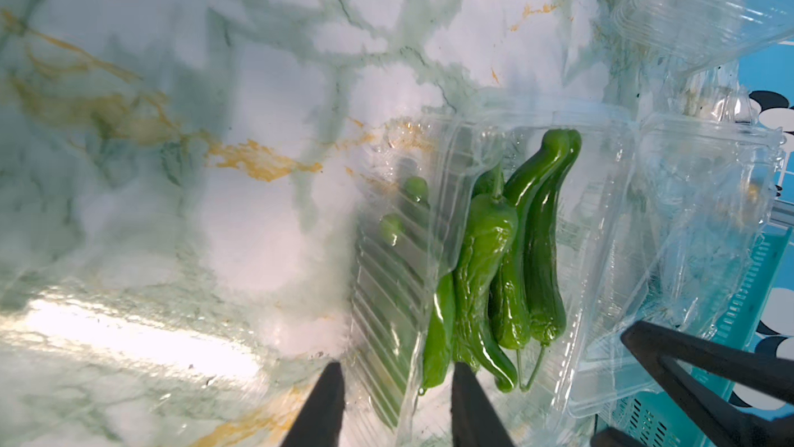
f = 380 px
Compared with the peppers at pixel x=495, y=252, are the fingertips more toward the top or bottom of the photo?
Bottom
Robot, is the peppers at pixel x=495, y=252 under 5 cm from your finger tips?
Nope
